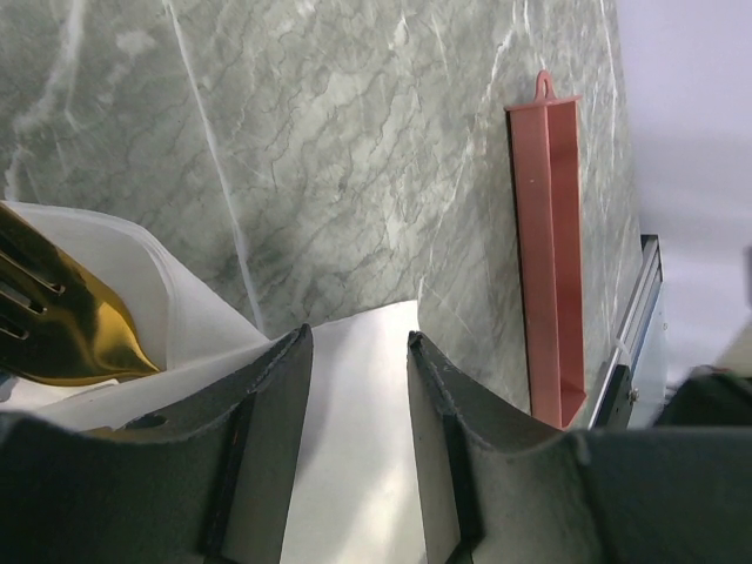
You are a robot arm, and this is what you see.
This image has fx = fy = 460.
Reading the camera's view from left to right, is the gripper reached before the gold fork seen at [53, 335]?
No
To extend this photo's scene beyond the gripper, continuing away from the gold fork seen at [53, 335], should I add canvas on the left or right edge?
Right
